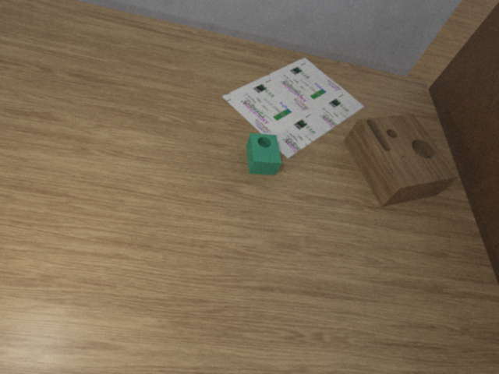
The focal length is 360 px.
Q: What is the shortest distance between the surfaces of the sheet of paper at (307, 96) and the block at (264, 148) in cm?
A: 0.9
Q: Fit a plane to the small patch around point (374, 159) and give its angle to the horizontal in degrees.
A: 90
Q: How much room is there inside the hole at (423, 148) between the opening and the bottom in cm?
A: 2.7
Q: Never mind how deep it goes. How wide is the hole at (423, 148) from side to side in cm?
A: 5.1
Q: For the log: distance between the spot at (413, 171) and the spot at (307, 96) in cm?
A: 31.2
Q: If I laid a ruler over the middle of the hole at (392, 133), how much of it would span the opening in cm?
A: 2.4
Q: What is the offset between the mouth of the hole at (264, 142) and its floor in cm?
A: 2.1
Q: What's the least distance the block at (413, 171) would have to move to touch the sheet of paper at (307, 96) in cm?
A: 4.1
